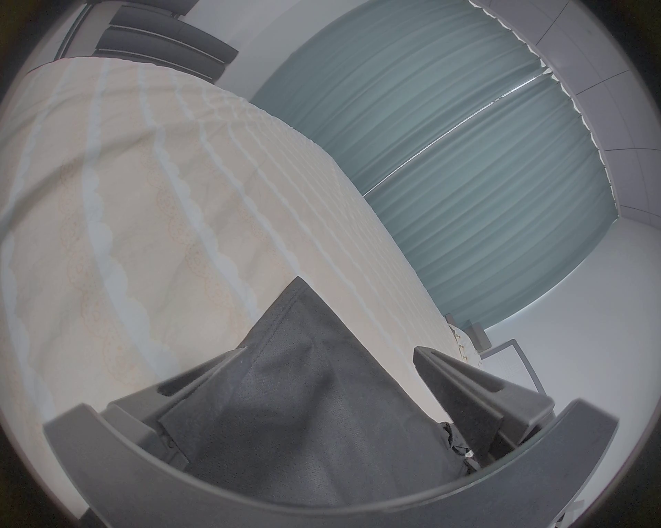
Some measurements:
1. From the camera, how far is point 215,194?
Point 215,194 sits about 6.1 inches away.
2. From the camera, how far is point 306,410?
Point 306,410 sits about 4.2 inches away.
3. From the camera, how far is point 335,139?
Point 335,139 sits about 52.1 inches away.
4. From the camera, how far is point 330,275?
Point 330,275 sits about 9.7 inches away.
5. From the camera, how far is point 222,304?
Point 222,304 sits about 4.4 inches away.
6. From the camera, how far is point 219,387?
Point 219,387 sits about 2.4 inches away.
